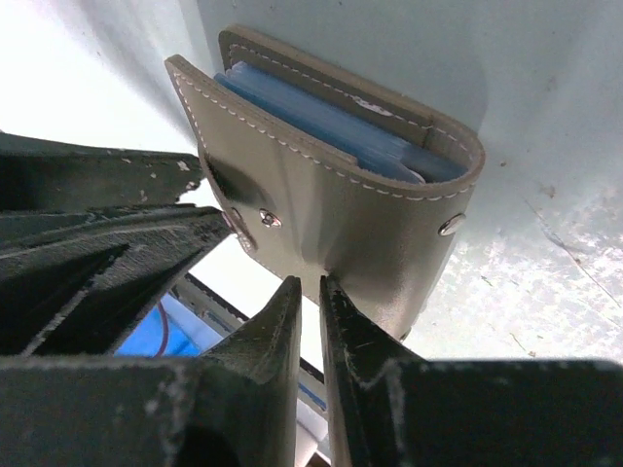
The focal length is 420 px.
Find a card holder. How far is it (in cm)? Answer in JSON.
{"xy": [327, 219], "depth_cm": 10.2}
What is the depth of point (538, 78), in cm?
6.8
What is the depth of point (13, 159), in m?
0.14
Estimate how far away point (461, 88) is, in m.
0.08
